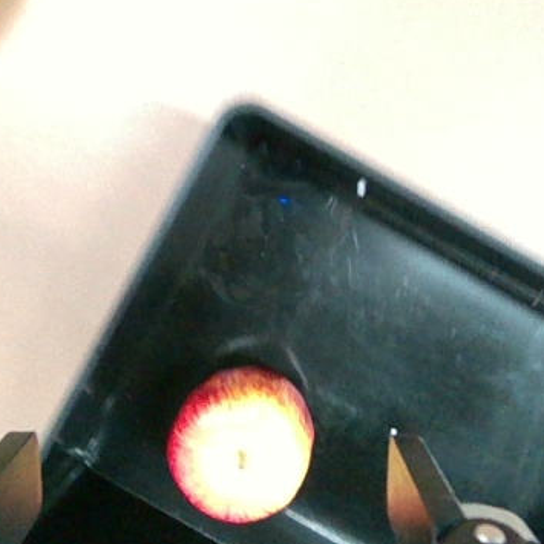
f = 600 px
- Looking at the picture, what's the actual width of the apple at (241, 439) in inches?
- 3 inches
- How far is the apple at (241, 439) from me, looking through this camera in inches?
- 11 inches
